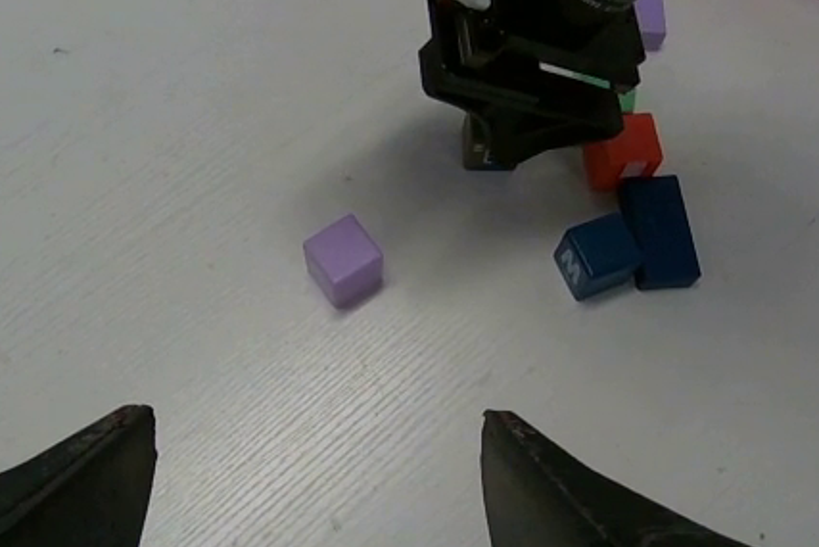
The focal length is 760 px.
If something is placed just left of the blue cube at (595, 256) in the picture, is it on the side of the blue cube at (595, 256) that faces the light purple cube at (344, 258)?

yes

From the camera's view, is the claim 'the light purple cube at (344, 258) is not left of the blue cube at (595, 256)' mistaken?

yes

